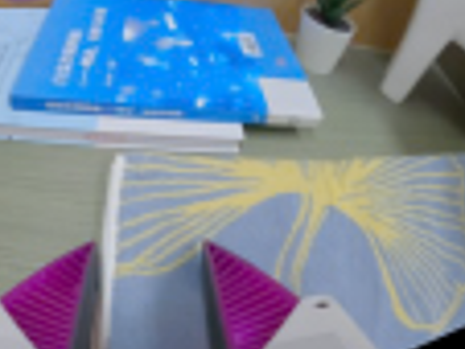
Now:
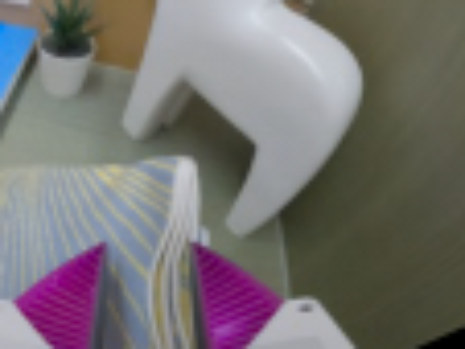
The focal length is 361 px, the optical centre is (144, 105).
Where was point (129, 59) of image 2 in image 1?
hidden
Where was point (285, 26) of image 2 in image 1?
out of view
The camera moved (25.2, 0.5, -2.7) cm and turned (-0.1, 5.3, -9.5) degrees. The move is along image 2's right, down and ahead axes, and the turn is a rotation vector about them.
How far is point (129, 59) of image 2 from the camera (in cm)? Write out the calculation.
In image 1: hidden, so can't triangulate
Depth by eye ≈ 44.1 cm
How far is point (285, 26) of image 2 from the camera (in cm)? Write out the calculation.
In image 1: out of view, so can't triangulate
Depth by eye ≈ 23.2 cm
